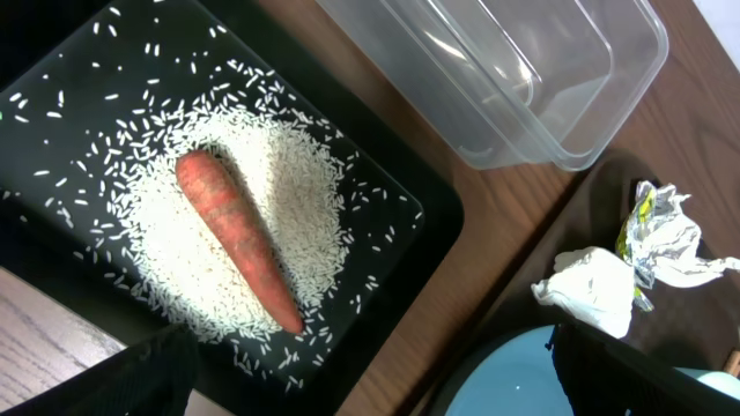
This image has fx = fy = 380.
the black tray at (39, 243) left-right relation to gripper: left
the brown tray at (685, 334) left-right relation to gripper: right
